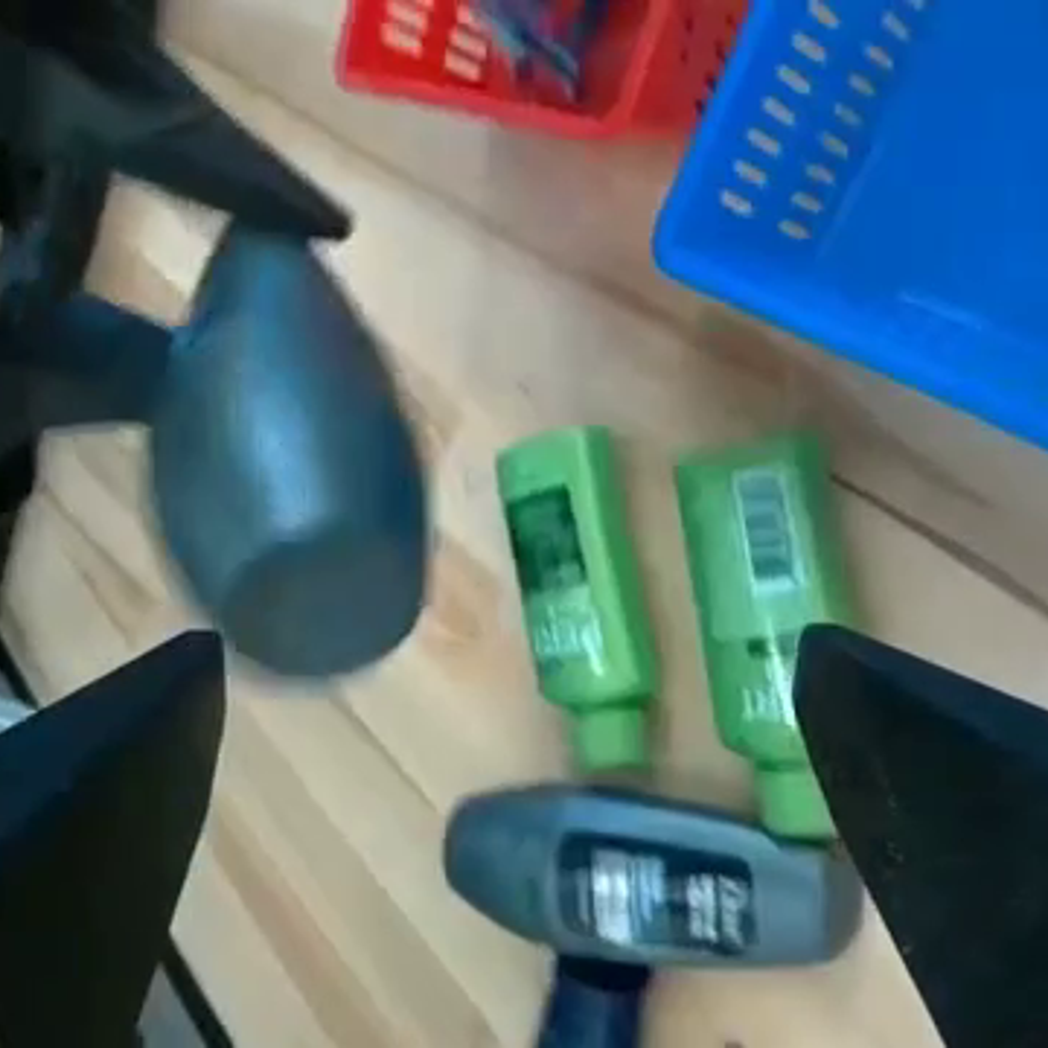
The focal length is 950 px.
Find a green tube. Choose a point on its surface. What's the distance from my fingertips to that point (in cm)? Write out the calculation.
Where the fingertips would meet: at (531, 680), depth ≈ 10.9 cm
Green tube: at (752, 490), depth ≈ 23.3 cm
Forward = object depth − fingertip depth = 23.3 − 10.9 = 12.4 cm
Right of the fingertips ≈ 6.7 cm
Down from the fingertips ≈ -2.6 cm
Total distance = √(forward² + right² + down²) = √(12.4² + 6.7² + (-2.6)²) = 14.3 cm
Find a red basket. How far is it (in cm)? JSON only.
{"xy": [417, 53], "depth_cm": 29.8}
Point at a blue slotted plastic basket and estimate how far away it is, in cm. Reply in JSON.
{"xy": [1031, 193], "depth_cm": 20.9}
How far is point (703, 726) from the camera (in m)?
0.270
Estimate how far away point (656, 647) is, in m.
0.278
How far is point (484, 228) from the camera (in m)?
0.322
